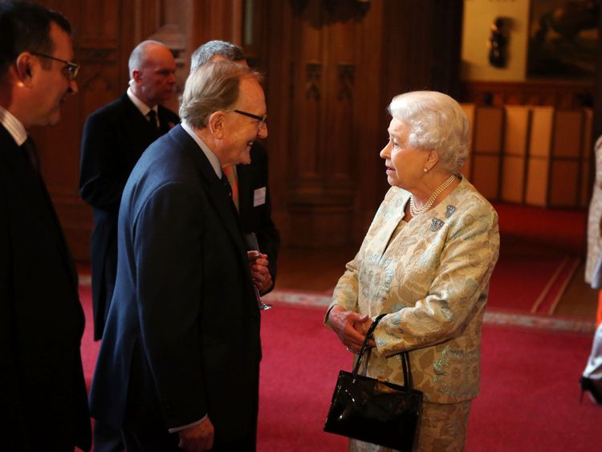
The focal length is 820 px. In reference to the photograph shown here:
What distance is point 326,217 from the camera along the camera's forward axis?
28.9 feet

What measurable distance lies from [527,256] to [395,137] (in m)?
6.64

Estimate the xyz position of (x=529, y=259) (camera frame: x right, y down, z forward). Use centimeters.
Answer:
(240, 35, 862)

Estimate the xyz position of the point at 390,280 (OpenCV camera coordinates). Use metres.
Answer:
(0.28, 0.17, 2.55)

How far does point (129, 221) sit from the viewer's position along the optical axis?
7.39 feet

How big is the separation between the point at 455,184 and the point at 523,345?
3336 mm

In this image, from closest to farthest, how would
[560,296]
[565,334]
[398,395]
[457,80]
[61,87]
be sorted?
[61,87] → [398,395] → [565,334] → [560,296] → [457,80]

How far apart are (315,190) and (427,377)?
6330 millimetres

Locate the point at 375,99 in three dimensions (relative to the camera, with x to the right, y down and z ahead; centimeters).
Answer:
(80, -136, 884)

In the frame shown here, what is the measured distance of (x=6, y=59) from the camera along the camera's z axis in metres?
1.86

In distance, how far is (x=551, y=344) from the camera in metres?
5.64

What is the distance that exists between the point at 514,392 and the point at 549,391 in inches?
8.2

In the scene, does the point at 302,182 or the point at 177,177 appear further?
the point at 302,182

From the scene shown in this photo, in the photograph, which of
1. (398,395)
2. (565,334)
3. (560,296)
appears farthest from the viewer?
(560,296)

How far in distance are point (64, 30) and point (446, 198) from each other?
1222 millimetres

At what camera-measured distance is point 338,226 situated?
888 centimetres

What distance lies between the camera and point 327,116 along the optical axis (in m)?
8.76

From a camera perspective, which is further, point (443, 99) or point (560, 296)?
point (560, 296)

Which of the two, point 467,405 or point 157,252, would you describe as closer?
point 157,252

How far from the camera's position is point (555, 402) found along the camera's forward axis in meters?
4.54

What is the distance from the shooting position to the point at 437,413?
2527mm

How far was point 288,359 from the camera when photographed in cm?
516

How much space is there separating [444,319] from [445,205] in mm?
355
